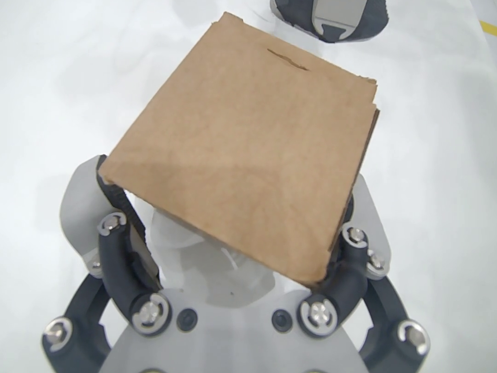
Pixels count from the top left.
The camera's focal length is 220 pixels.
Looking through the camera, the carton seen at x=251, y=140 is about 8 cm away.
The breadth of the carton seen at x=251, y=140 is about 9 cm.
